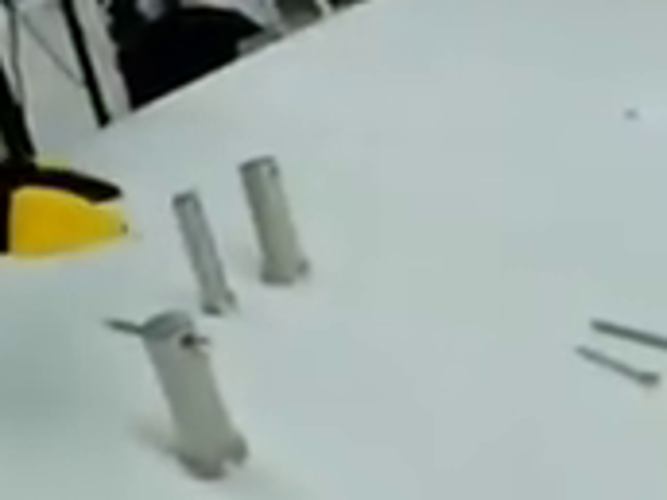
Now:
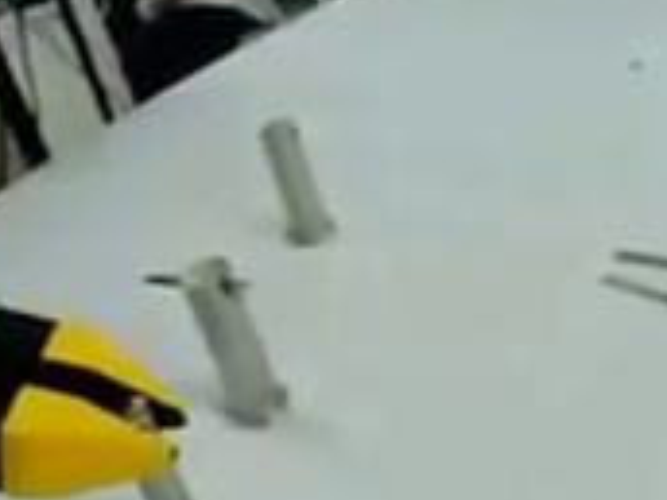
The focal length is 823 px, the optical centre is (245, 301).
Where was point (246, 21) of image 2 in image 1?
[247, 25]
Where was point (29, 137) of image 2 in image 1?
[14, 129]
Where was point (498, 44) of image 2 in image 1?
[493, 81]
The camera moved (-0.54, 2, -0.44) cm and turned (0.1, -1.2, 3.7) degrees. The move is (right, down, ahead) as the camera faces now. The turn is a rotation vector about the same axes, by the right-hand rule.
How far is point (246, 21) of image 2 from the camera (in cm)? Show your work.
In image 1: (247, 25)
Lens distortion: too large to triangulate
Depth by eye ≈ 252.4 cm
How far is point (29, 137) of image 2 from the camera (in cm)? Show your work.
In image 1: (14, 129)
Lens distortion: too large to triangulate
Depth by eye ≈ 97.9 cm
